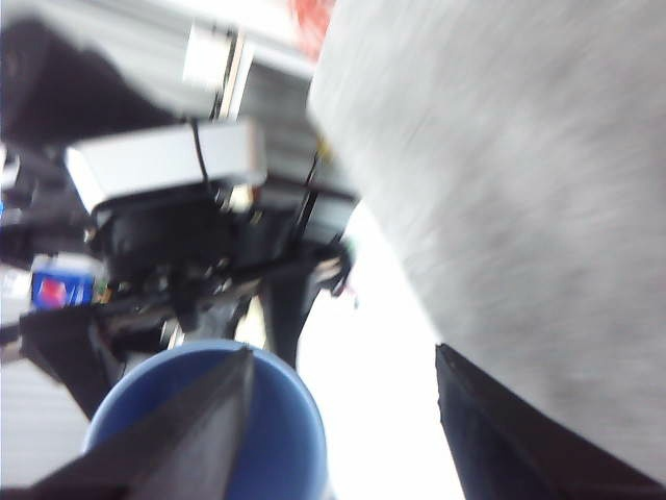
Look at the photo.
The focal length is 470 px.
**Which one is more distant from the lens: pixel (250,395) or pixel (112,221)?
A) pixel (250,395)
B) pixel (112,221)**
B

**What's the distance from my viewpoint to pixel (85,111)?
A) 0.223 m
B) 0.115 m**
A

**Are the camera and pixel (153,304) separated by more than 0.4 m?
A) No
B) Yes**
A

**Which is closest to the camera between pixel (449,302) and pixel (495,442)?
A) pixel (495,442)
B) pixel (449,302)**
A

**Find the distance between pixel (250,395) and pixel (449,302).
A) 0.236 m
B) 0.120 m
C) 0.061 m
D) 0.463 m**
A

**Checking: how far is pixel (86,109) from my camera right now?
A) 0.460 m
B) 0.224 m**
B

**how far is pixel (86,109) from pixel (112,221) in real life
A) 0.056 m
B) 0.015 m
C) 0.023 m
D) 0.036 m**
A

